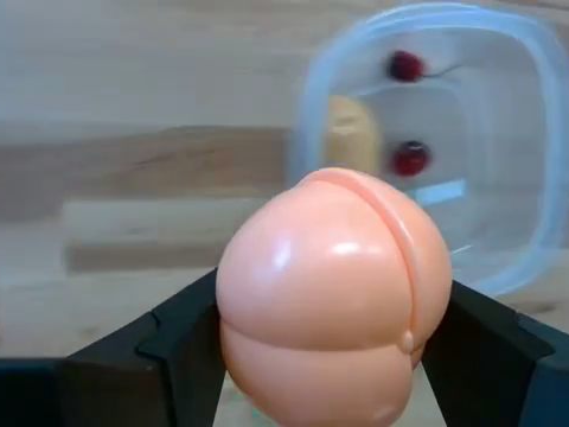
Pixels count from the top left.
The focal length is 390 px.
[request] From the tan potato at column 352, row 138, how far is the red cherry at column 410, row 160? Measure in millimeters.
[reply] ~60 mm
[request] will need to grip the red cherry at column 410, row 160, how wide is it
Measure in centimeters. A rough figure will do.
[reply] Something like 2 cm.
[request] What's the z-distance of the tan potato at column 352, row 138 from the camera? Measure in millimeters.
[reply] 204 mm, roughly.
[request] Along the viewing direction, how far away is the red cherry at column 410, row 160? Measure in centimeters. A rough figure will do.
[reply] Roughly 25 cm from the viewpoint.
